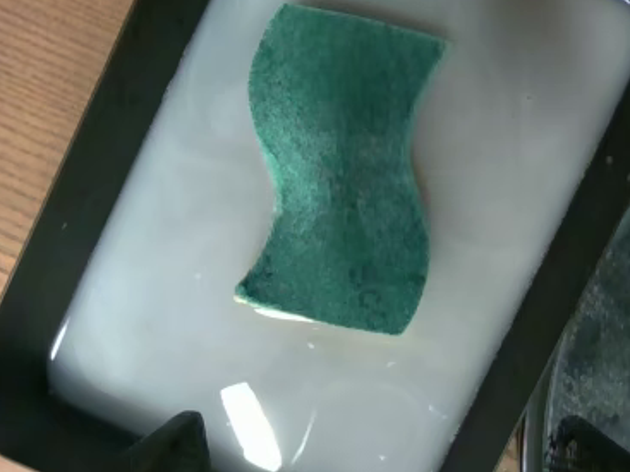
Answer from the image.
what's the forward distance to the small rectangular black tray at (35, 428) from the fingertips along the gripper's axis 9.0 centimeters
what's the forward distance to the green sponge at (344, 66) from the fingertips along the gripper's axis 13.8 centimeters
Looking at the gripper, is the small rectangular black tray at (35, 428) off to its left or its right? Left
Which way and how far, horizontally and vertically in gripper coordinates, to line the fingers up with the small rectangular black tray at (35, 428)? Left: 13.3 centimeters, down: 8.5 centimeters
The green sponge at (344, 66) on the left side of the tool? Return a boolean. True
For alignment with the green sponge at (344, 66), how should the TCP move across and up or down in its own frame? Left: 1.3 centimeters, up: 4.2 centimeters
